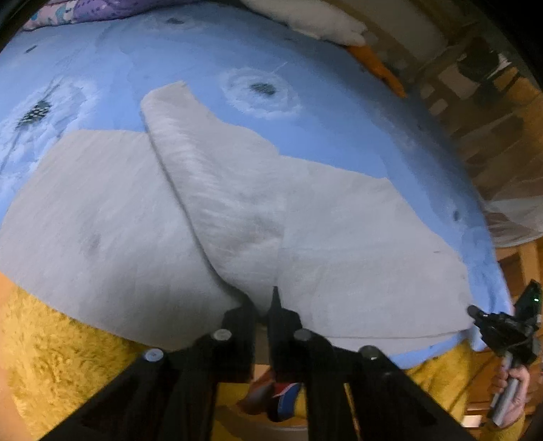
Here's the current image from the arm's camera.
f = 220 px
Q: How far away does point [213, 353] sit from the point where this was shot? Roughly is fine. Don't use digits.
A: Seven centimetres
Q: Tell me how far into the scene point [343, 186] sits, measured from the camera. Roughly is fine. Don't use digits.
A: Twenty-three centimetres
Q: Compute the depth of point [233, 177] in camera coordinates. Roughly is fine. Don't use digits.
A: Seventeen centimetres
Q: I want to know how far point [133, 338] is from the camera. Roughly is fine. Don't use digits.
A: Nine centimetres
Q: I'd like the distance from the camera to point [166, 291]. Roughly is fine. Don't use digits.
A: Eleven centimetres
